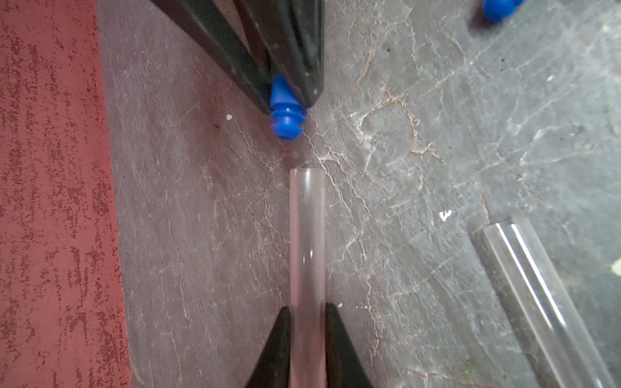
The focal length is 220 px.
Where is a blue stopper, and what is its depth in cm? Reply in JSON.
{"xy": [288, 115], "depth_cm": 9.0}
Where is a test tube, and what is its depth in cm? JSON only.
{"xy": [563, 338], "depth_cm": 8.8}
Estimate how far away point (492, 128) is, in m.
0.102
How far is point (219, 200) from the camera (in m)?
0.208
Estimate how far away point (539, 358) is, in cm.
9.2
